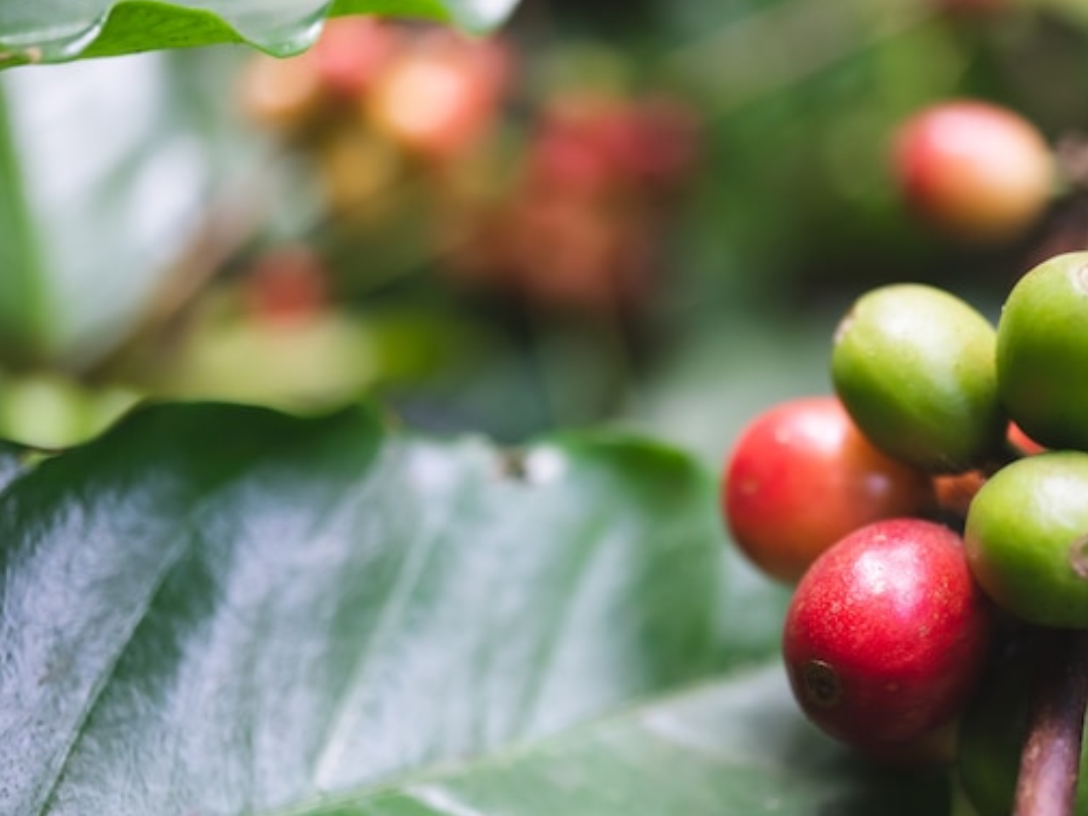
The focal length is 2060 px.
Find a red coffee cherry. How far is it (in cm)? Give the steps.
Location: (888, 633)
Edge pixels: (842, 741), (933, 523)
Apparent size = sqrt((933 - 842)^2 + (741 - 523)^2) = 236 px
Actual size ≈ 1.5 cm
Distance from the camera = focal length * actual size / apparent size = 2060 * 1.5 / 236 = 13.1 cm
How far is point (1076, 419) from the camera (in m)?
0.130
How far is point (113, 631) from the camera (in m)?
0.144
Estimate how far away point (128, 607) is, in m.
0.146
